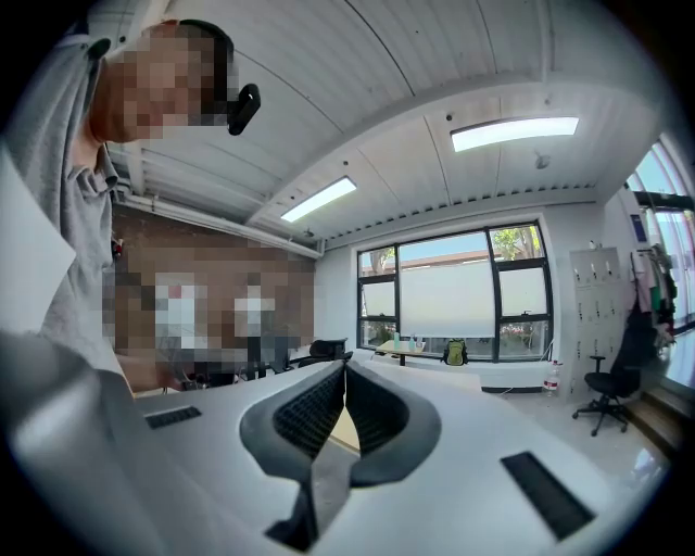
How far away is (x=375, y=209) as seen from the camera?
263.0 centimetres

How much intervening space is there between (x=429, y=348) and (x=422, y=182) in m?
2.720

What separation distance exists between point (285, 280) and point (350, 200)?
7.166ft

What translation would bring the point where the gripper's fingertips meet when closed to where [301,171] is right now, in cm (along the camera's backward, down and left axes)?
(-149.9, -132.7, 51.2)

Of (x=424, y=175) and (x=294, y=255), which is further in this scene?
(x=294, y=255)

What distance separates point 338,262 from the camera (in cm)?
384.9

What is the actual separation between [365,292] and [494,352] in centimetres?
272.6

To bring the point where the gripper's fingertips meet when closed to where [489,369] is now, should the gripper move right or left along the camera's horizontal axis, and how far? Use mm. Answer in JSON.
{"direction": "right", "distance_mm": 2117}

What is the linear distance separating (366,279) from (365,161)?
7.919ft

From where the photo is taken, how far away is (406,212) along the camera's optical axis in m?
2.653

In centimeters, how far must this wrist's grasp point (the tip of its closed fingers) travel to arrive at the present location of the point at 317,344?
118.1

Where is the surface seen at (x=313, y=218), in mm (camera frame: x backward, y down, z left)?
(-2984, -1245, 652)

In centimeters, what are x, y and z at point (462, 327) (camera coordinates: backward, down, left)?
(-242.5, 74.4, -195.7)

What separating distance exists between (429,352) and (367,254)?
7.923ft

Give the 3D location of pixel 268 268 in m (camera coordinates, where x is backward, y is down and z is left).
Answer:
(-3.212, -0.313, 1.631)

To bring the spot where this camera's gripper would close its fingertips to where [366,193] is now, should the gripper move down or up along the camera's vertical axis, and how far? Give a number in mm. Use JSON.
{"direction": "up", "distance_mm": 1384}

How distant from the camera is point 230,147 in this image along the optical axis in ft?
4.152

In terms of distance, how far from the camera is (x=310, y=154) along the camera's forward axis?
5.063 ft

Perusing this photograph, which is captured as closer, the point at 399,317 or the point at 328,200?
the point at 328,200

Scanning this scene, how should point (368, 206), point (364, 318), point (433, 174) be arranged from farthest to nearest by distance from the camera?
point (364, 318) → point (368, 206) → point (433, 174)

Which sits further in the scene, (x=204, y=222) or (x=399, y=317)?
(x=399, y=317)

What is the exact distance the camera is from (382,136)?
1288 mm

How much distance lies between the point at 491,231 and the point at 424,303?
5.791 feet

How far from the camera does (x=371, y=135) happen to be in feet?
3.661

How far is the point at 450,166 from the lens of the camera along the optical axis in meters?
1.544

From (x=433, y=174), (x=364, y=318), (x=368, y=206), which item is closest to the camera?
(x=433, y=174)

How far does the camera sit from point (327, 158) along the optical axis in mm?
1377
